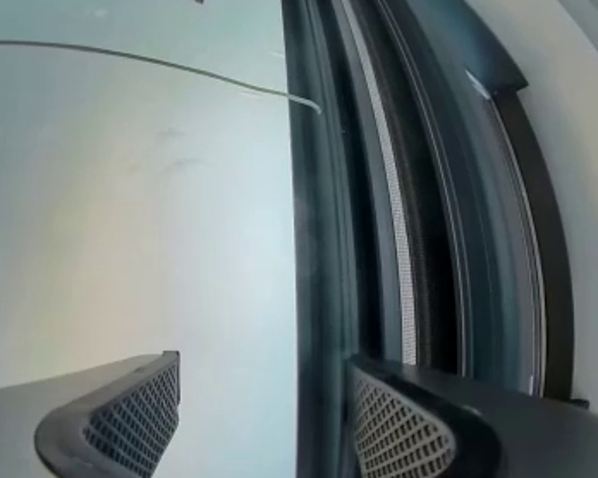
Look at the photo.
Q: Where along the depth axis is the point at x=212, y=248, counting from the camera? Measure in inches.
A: About 5.9 inches.
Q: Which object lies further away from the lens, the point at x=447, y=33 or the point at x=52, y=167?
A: The point at x=447, y=33 is further.
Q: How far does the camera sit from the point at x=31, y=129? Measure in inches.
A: Its depth is about 4.4 inches.
